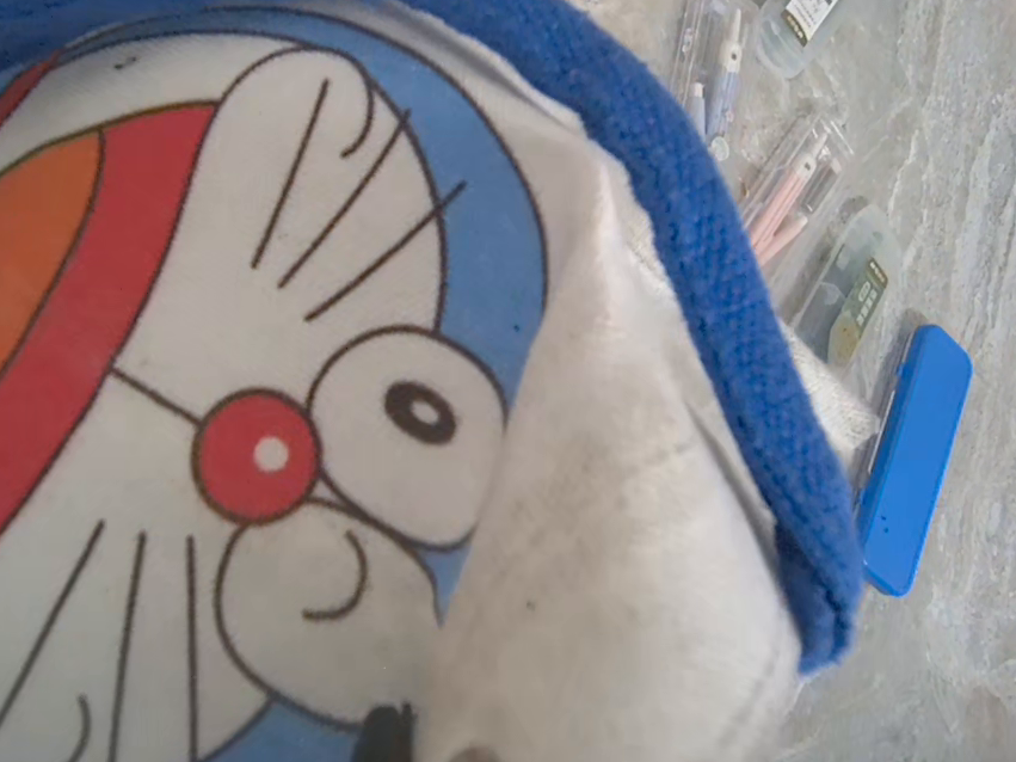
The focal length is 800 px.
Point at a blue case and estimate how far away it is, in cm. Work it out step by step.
Pixel: (936, 372)
Edge pixels: (874, 585), (946, 335)
Size in the image = √((946 − 874)² + (585 − 335)²) = 260 px
Actual size ≈ 15.5 cm
Distance = focal length × actual size / size in the image = 800 × 15.5 / 260 = 47.7 cm
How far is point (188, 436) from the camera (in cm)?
12.5
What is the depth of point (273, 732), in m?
0.12
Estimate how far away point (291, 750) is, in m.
0.12
